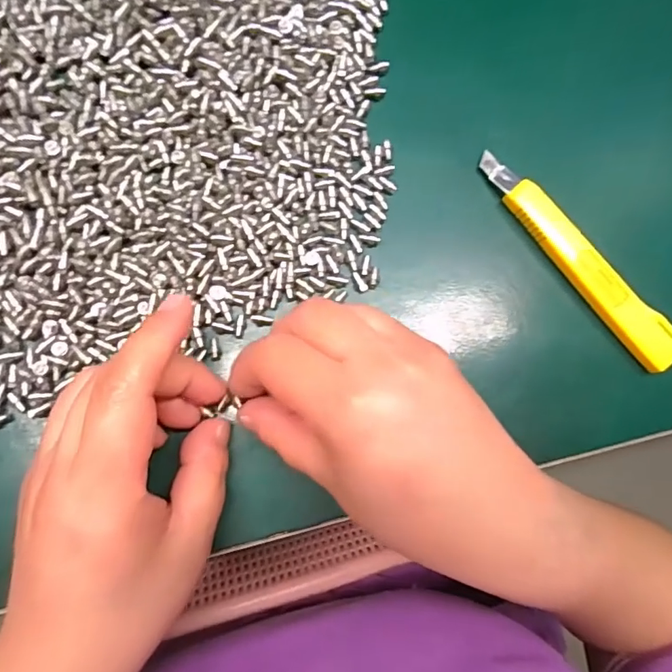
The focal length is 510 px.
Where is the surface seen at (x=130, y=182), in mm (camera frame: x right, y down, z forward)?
(-92, -68, 234)

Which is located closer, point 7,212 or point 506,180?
point 7,212

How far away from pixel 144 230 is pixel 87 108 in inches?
2.47

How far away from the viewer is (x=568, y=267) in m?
0.250

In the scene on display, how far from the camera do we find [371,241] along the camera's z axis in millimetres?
247

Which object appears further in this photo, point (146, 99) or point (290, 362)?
point (146, 99)

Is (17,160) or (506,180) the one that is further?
(506,180)

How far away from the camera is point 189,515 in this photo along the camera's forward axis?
0.622ft

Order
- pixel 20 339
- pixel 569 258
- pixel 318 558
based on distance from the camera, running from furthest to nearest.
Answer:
pixel 318 558 > pixel 569 258 > pixel 20 339

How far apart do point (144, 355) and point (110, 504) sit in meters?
0.050

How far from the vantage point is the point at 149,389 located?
17.2 cm

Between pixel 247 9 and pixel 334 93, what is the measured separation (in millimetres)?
54

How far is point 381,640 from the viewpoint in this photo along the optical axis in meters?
0.227

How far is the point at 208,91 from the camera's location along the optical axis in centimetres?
23.7

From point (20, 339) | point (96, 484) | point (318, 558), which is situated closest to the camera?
point (96, 484)

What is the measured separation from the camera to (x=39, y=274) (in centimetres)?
22.3

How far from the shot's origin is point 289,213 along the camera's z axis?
242 mm

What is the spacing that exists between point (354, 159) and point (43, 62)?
147mm

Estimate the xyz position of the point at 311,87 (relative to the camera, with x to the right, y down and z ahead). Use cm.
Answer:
(-1.2, -11.7, 25.0)

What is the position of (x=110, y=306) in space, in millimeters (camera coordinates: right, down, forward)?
(-98, -12, 223)

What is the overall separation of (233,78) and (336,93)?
4.8 centimetres

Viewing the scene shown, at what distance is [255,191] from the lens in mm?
240

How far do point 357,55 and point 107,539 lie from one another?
0.241 metres
